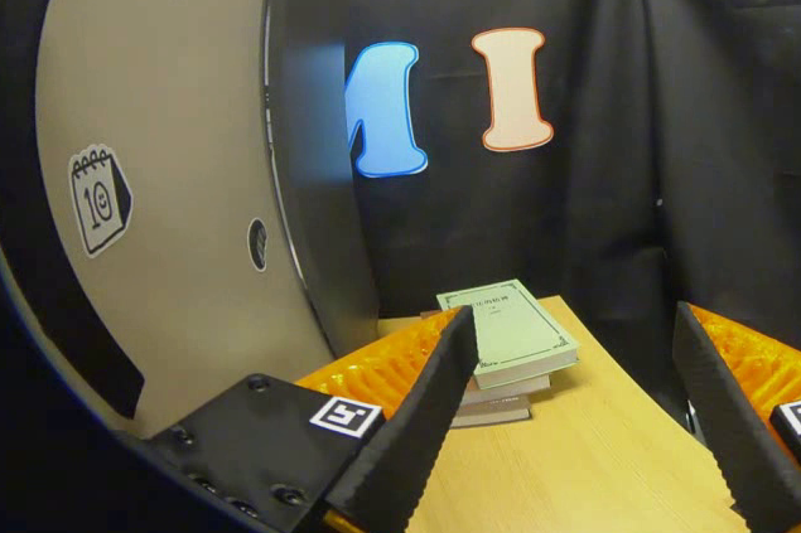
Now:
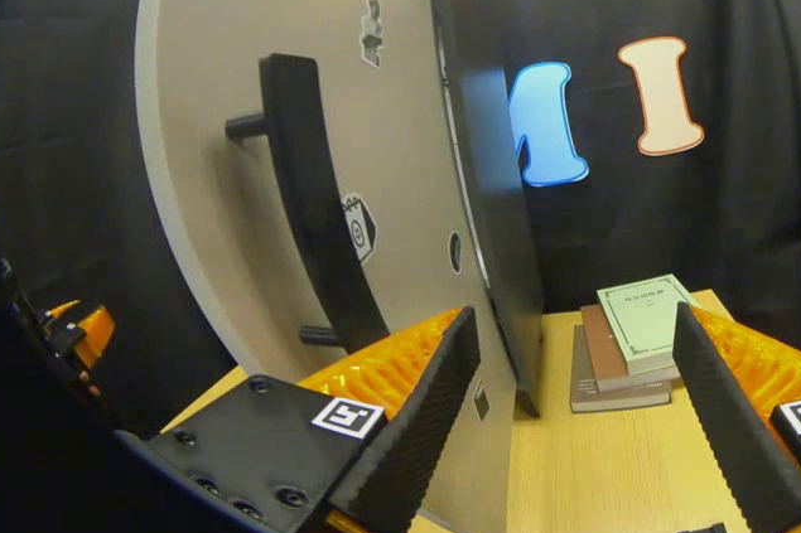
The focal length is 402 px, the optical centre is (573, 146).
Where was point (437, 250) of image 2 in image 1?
[231, 238]
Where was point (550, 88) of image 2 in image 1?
[394, 71]
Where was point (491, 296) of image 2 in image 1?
[310, 298]
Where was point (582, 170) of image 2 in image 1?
[420, 162]
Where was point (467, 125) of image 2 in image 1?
[291, 99]
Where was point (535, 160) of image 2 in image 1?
[370, 148]
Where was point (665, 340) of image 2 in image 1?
[522, 351]
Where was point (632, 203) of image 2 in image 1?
[473, 201]
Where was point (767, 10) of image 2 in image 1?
[635, 11]
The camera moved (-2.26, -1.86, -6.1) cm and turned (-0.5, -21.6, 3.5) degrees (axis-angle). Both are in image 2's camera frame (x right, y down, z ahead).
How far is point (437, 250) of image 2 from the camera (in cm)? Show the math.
Match in image 1: (231, 238)
Lens distortion: too large to triangulate
Depth by eye ≈ 33.2 cm
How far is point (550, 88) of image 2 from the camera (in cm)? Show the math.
Match in image 1: (394, 71)
Lens distortion: too large to triangulate
Depth by eye ≈ 89.9 cm
